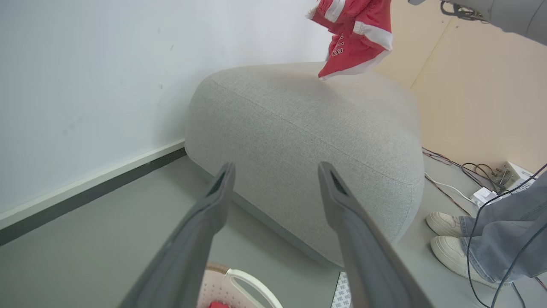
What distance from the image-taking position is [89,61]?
370mm

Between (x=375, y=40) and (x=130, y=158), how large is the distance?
0.649m

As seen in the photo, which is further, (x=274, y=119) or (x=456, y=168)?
(x=456, y=168)

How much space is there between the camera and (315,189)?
1.326ft

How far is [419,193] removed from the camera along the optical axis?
0.393 metres

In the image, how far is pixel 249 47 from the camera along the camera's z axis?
2.425ft

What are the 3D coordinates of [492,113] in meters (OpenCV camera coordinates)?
(1.218, -0.277, 1.095)

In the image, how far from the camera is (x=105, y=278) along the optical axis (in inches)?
14.71

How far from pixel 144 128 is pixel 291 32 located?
74.5 cm

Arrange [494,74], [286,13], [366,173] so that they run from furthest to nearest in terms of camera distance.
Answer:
[494,74]
[286,13]
[366,173]

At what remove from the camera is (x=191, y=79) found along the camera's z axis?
596mm

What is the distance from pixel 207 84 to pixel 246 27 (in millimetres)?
329

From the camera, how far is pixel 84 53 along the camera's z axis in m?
0.356

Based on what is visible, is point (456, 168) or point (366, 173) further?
point (456, 168)

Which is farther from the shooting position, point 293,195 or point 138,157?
point 138,157

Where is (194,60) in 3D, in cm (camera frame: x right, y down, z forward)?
(-22.4, -28.8, 57.4)

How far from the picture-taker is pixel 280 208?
45.9 cm

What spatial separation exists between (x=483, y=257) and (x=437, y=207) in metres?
0.338

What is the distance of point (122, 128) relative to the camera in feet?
1.605

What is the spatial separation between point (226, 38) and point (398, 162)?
0.596 metres

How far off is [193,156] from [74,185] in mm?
264

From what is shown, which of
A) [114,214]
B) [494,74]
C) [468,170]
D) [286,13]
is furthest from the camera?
[468,170]

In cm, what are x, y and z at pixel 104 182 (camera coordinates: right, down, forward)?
(-42.2, 4.9, 49.8)
